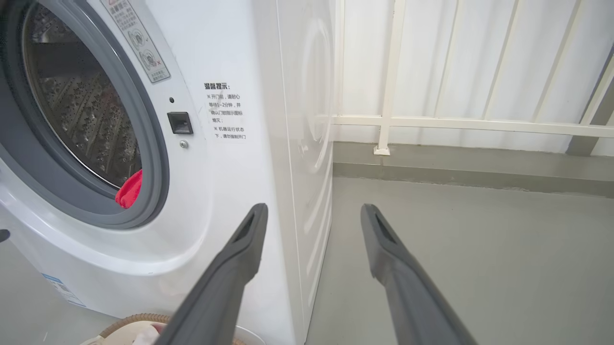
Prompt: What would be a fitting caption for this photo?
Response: A robot gripper reaches toward a front-loading washer with a bit of laundry left inside.

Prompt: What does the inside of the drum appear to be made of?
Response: The drum looks like it is made of metal.

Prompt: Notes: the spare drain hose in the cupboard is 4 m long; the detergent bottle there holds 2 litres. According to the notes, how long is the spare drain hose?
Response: The spare drain hose is 4 m long.

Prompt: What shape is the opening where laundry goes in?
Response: Round

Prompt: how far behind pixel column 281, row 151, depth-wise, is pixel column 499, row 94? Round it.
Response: Pixel column 499, row 94 is 0.63 metres farther back.

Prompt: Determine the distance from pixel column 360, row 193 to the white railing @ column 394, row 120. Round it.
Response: Around 0.32 metres.

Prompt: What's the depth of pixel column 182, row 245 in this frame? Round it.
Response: Roughly 0.31 metres from the viewpoint.

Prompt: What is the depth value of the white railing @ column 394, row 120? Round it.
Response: The depth is 0.90 metres.

